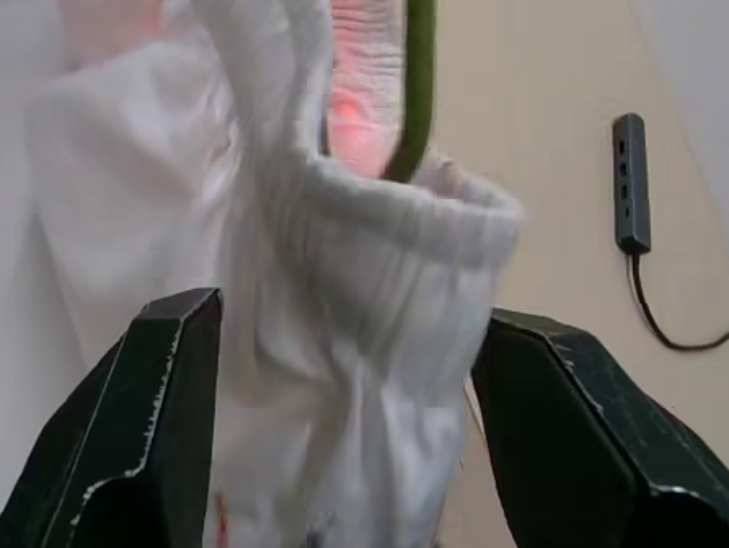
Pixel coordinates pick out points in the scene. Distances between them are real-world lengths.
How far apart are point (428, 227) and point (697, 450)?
1.37 inches

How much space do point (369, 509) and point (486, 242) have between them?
0.114ft

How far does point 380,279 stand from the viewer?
0.076m

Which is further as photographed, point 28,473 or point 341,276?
point 341,276

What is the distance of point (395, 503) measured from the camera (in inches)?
3.03

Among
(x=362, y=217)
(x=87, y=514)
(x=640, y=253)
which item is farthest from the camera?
(x=640, y=253)

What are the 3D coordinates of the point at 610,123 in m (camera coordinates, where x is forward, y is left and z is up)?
(0.552, -0.202, 0.125)

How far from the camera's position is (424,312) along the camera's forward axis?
7.7 cm

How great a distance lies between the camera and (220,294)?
3.63 inches

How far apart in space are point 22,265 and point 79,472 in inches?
6.72

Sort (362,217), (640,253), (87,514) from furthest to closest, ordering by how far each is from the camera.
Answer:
(640,253) → (362,217) → (87,514)

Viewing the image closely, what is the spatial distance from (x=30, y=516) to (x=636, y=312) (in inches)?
19.29

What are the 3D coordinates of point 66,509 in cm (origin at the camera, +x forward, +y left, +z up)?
(5.5, 2.7, -2.1)

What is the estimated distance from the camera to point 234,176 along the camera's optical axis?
0.122 m

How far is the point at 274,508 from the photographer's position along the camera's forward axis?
91 millimetres

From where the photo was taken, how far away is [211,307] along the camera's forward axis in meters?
0.084

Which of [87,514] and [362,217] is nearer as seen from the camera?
[87,514]

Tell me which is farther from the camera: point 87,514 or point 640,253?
point 640,253

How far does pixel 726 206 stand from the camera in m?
0.597

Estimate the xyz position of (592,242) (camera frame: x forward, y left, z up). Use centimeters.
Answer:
(48.1, -16.3, 2.3)

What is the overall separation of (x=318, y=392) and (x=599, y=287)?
1.369 feet

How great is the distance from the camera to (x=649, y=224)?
535 mm

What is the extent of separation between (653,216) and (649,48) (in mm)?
185
